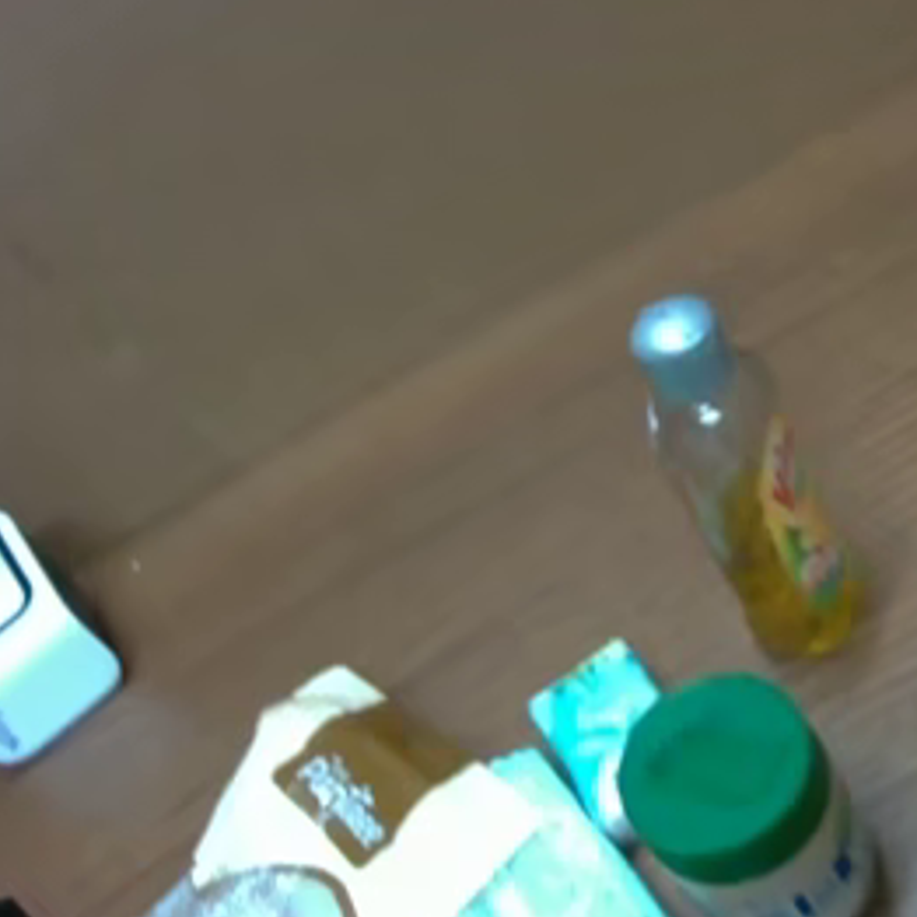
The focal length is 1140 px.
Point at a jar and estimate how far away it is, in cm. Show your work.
Pixel: (733, 789)
Edges: (670, 870), (831, 763)
Span in the image = √((831 - 670)² + (870 - 763)²) = 193 px
True span ≈ 5.9 cm
Depth = focal length × true span / span in the image = 1140 × 5.9 / 193 = 34.8 cm
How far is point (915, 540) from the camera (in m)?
0.49
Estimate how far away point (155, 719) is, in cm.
62.8
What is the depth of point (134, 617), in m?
0.70
